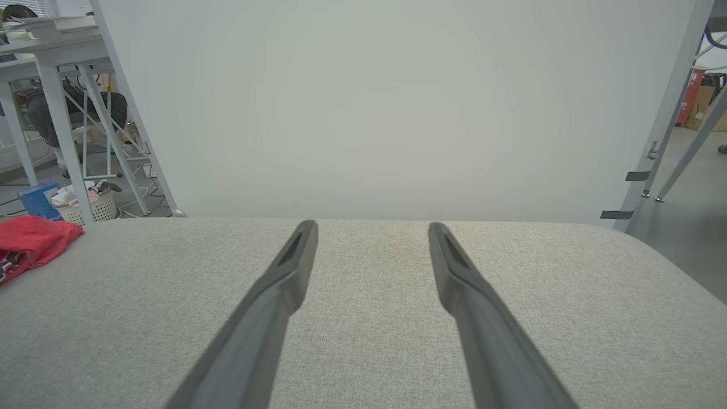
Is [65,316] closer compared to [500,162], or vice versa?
[65,316]

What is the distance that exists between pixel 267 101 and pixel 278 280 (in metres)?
0.640

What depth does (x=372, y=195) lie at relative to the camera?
69.5 centimetres

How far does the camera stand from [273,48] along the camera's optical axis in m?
0.579

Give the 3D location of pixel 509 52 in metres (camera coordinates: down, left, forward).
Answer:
(-0.275, -0.269, 0.502)

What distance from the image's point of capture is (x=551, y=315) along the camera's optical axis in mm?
282

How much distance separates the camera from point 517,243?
0.402 meters

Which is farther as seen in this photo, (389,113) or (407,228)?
(389,113)

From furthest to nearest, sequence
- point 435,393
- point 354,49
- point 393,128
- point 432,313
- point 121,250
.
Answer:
point 393,128, point 354,49, point 121,250, point 432,313, point 435,393

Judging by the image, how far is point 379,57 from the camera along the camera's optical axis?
0.548m

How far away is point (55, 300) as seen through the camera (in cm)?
34.0

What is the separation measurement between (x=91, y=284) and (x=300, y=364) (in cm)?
33.2

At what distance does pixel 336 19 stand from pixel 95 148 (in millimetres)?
2474

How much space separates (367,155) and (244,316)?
59.8cm

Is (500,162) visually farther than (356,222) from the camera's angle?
Yes

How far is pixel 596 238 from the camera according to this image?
1.369 ft

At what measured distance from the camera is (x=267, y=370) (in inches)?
2.53

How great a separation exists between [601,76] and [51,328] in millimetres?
894

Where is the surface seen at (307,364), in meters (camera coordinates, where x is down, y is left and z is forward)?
(0.145, 0.049, 0.247)

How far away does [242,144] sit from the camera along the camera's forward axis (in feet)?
2.301

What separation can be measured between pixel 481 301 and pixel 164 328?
34.3 cm

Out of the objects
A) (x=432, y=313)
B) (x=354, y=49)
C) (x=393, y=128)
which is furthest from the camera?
(x=393, y=128)

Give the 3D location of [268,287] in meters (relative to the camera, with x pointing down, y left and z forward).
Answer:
(0.024, 0.026, 0.078)
